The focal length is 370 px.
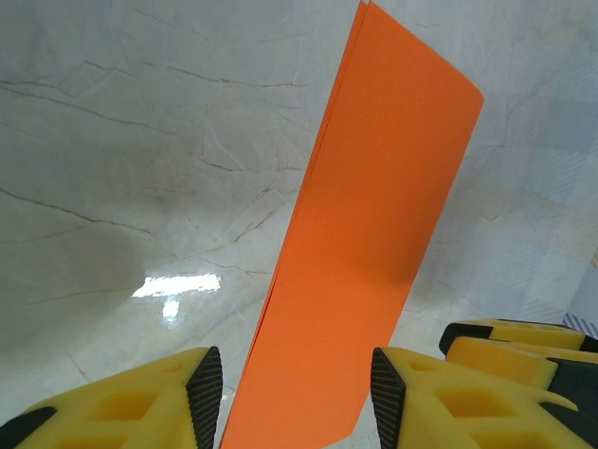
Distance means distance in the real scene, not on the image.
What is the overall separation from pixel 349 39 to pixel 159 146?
71 millimetres

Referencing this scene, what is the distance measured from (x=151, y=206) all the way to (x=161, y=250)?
0.045ft

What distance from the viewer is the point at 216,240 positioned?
0.11m

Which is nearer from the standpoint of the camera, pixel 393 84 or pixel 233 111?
pixel 233 111

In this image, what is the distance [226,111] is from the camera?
0.333ft

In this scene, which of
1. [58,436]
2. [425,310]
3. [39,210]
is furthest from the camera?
[425,310]

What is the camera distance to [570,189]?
0.36 metres

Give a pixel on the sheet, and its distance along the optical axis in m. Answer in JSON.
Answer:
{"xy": [364, 243], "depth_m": 0.165}

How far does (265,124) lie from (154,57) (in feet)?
0.12

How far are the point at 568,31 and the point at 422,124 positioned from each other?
15.0 cm

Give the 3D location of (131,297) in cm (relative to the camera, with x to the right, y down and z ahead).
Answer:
(-4.6, 2.0, 10.1)

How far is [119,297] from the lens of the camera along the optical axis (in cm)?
9.9

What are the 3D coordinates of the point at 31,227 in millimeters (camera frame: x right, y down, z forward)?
(-59, 1, 80)

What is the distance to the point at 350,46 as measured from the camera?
122mm

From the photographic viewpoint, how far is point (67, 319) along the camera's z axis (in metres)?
0.09

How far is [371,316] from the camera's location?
0.628 ft

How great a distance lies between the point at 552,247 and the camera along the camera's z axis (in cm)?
39.1

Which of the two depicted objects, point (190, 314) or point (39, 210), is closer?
point (39, 210)
